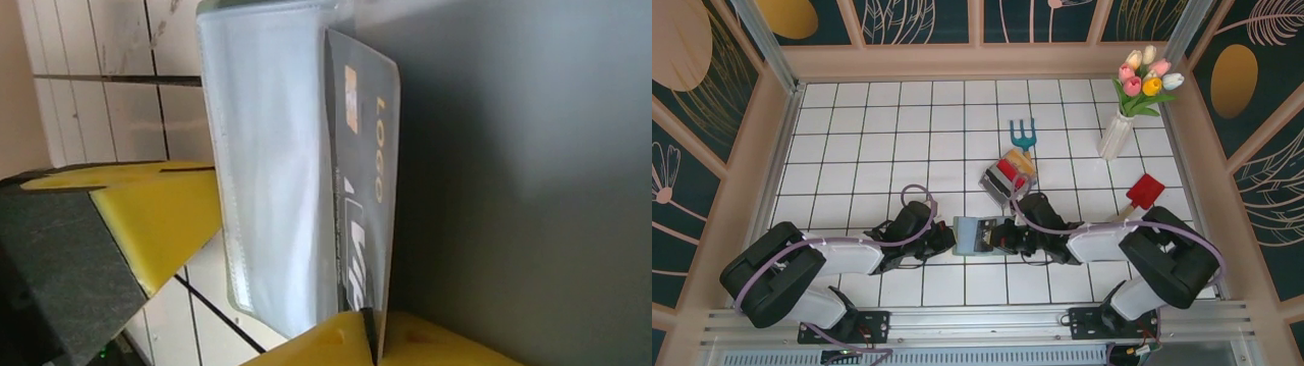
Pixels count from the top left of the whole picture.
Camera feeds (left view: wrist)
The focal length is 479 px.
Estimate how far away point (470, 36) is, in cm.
7.8
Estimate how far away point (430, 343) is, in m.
0.077
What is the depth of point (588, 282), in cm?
7.1
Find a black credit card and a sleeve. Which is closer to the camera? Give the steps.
Black credit card: pixel (365, 183), depth ≈ 9.0 cm
Sleeve: pixel (271, 172), depth ≈ 13.0 cm
Comparison: 9.0 < 13.0
Answer: black credit card
